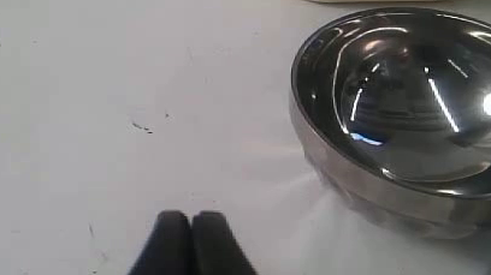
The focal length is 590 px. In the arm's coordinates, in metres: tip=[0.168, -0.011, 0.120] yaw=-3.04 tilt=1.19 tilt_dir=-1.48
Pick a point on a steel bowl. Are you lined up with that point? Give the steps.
Steel bowl: at (425, 118)
Where the gripper would land if it went straight down: below the picture
Offset right in the picture ≈ 0.107 m
Offset up in the picture ≈ 0.122 m
Picture right, in the arm's axes = (cos(yaw), sin(yaw)) = (cos(-3.04), sin(-3.04)) = (-0.995, -0.101)
Picture up, in the arm's axes = (-sin(yaw), cos(yaw)) = (0.101, -0.995)
Move = offset right × picture right + offset up × picture up = 0.107 × (-0.995, -0.101) + 0.122 × (0.101, -0.995) = (-0.094, -0.132) m
Goal = tip + move = (0.168, -0.011) + (-0.094, -0.132) = (0.074, -0.143) m
Distance to move = √((-0.094)² + (-0.132)²) = 0.162 m
Lined up (within 0.02 m)? 0.162 ≥ 0.02, so no
